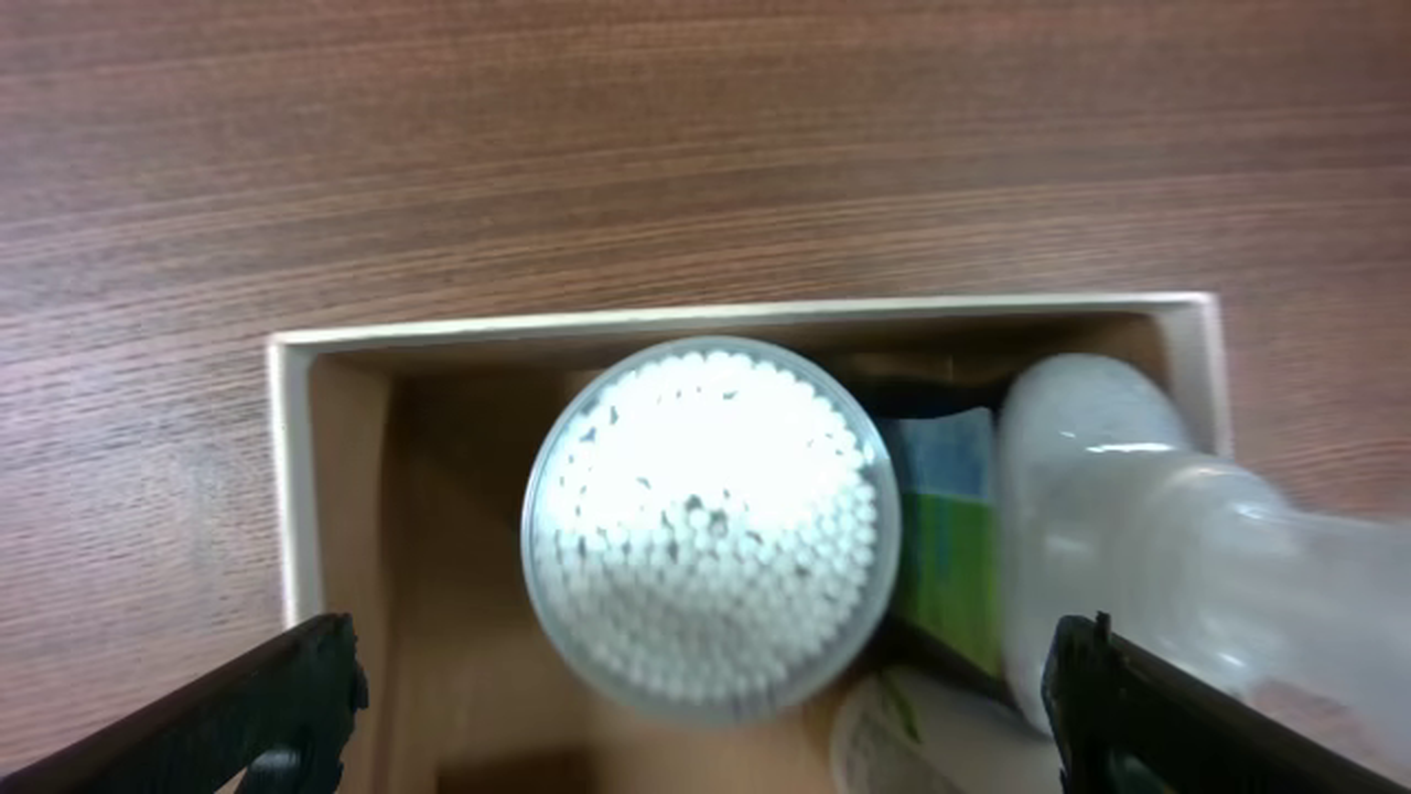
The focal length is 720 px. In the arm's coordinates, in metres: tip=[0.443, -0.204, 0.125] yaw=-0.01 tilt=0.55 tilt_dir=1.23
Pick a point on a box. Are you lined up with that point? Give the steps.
Box: pixel (419, 404)
Going straight down, the gripper lands at: (653, 578)
Gap right in the picture ≈ -0.061 m
Gap up in the picture ≈ 0.038 m
Picture right, in the arm's axes = (cos(yaw), sin(yaw)) = (cos(-0.01), sin(-0.01)) = (1.000, -0.010)
Picture up, in the arm's axes = (-sin(yaw), cos(yaw)) = (0.010, 1.000)
Move = gap right * picture right + gap up * picture up = -0.061 * (1.000, -0.010) + 0.038 * (0.010, 1.000) = (-0.061, 0.039) m
Target = tip + move = (0.443, -0.204) + (-0.061, 0.039) = (0.382, -0.165) m
Length of the move = sqrt((-0.061)^2 + 0.039^2) = 0.072 m
Lined up (within 0.02 m)? 0.072 >= 0.02, so no
